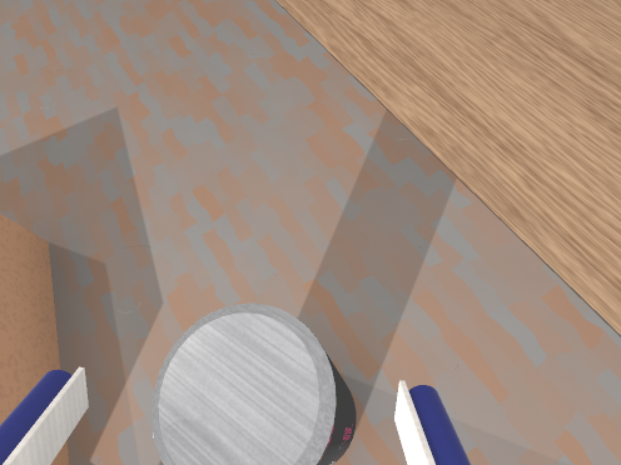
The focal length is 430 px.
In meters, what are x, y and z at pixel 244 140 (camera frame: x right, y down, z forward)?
(-0.051, -0.071, 0.324)

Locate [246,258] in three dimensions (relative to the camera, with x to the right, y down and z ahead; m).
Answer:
(-0.043, 0.017, 0.282)

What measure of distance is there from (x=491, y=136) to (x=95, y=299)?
1.359 meters

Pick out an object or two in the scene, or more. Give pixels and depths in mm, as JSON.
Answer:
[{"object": "can", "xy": [249, 408], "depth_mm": 116}]

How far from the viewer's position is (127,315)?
27.7cm

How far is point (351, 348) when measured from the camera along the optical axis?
0.250 metres

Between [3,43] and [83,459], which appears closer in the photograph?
[83,459]

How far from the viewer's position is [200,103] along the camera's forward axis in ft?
1.139

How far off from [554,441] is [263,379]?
177 mm

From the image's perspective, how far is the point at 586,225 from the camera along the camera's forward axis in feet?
3.987

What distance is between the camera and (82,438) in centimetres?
24.9

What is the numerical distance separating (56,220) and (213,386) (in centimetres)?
26.3

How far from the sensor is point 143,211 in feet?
1.015

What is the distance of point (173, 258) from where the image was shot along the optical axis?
0.290m

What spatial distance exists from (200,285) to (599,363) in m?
0.229

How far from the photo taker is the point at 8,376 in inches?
8.79
